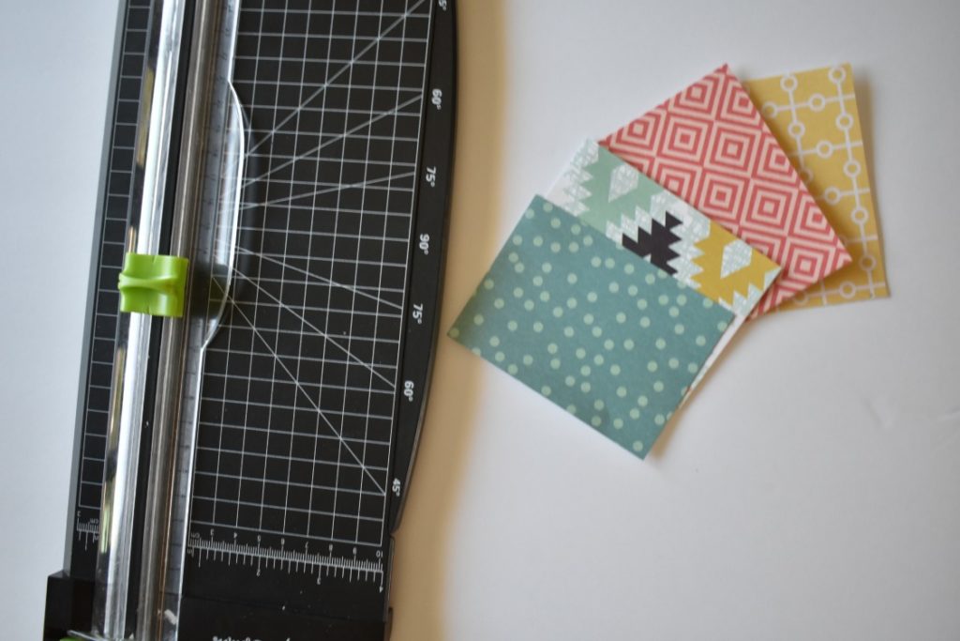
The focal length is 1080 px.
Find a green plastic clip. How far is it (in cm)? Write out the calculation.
Location: (153, 284)
Endpoints: (117, 282), (186, 285)
Span in the image = √((186 − 117)² + (285 − 282)²) = 69 px
Actual span ≈ 2.8 cm
Distance = focal length × actual span ÷ span in the image = 1080 × 2.8 ÷ 69 = 43.8 cm
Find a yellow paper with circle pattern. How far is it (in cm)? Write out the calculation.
Location: (828, 172)
Endpoints: (802, 72), (862, 298)
Span in the image = √((862 − 802)² + (298 − 72)²) = 234 px
Actual span ≈ 9.9 cm
Distance = focal length × actual span ÷ span in the image = 1080 × 9.9 ÷ 234 = 45.7 cm
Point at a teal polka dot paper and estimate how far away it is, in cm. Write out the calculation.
Location: (591, 326)
Endpoints: (492, 267), (688, 386)
Span in the image = √((688 − 492)² + (386 − 267)²) = 229 px
Actual span ≈ 9.9 cm
Distance = focal length × actual span ÷ span in the image = 1080 × 9.9 ÷ 229 = 46.7 cm
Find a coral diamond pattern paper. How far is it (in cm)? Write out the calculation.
Location: (735, 178)
Endpoints: (663, 104), (830, 273)
Span in the image = √((830 − 663)² + (273 − 104)²) = 238 px
Actual span ≈ 10.1 cm
Distance = focal length × actual span ÷ span in the image = 1080 × 10.1 ÷ 238 = 45.8 cm
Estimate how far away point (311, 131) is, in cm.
47.0
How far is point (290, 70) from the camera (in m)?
0.471
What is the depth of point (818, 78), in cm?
45.3
